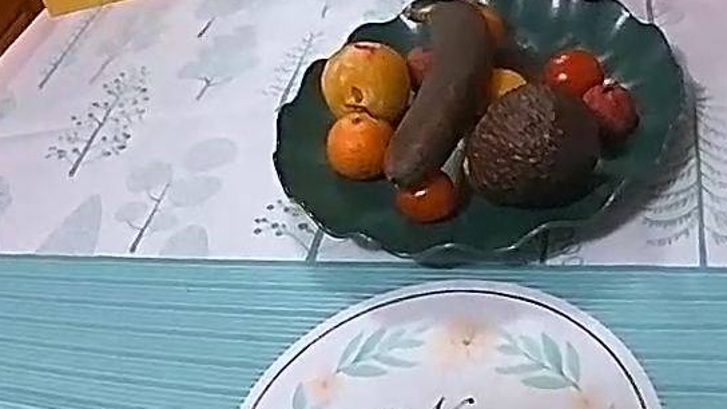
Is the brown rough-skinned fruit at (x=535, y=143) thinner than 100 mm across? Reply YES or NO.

YES

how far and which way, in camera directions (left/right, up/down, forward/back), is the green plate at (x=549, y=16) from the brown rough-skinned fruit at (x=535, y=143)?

22 mm right, then 105 mm up, then 134 mm forward

